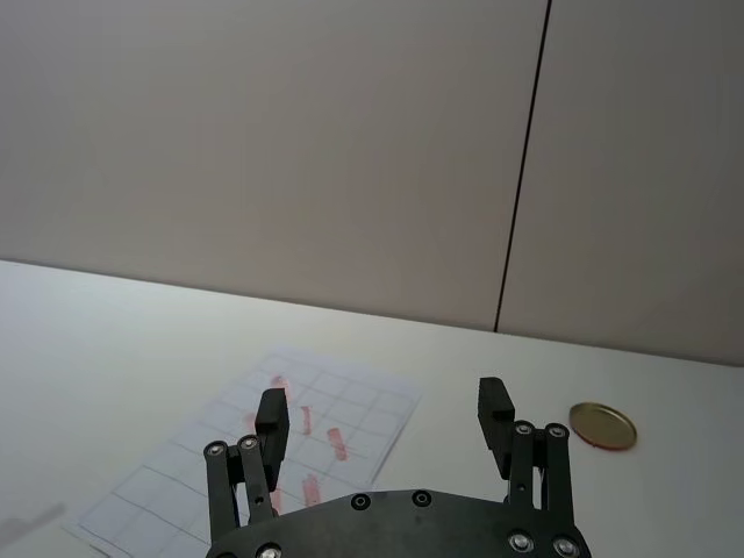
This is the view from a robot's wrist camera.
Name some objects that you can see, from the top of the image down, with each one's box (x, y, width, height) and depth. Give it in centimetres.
1. white grid paper: [70, 349, 351, 209], 49.2 cm
2. gold jar lid: [570, 402, 67, 49], 49.3 cm

